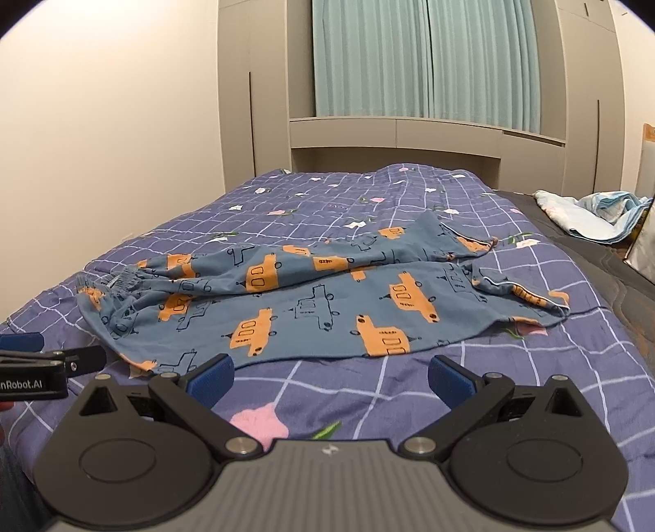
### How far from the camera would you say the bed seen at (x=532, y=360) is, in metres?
0.223 m

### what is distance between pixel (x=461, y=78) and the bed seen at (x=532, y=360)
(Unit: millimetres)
2318 mm

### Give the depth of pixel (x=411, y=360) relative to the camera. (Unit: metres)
0.247 m

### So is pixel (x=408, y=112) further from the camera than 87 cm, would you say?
Yes

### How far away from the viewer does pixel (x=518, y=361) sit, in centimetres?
22.4 cm

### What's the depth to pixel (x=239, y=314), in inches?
13.5 in

